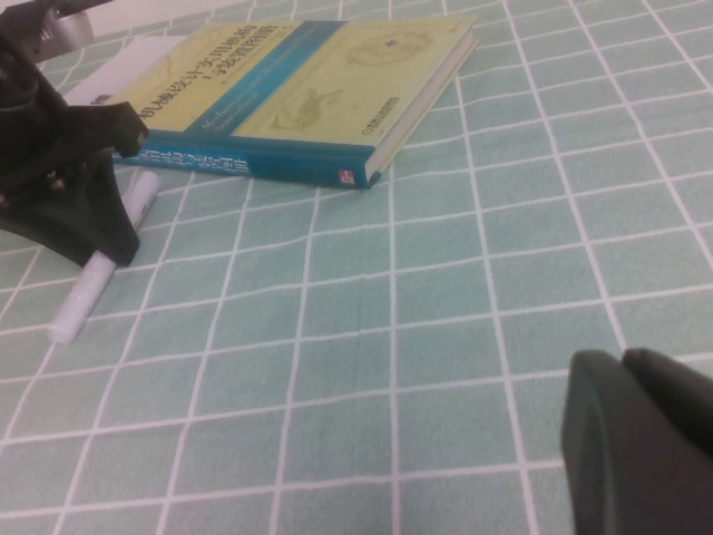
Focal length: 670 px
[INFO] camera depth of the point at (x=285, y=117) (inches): 17.5
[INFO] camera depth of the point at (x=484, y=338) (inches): 11.6
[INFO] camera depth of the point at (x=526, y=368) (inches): 10.9
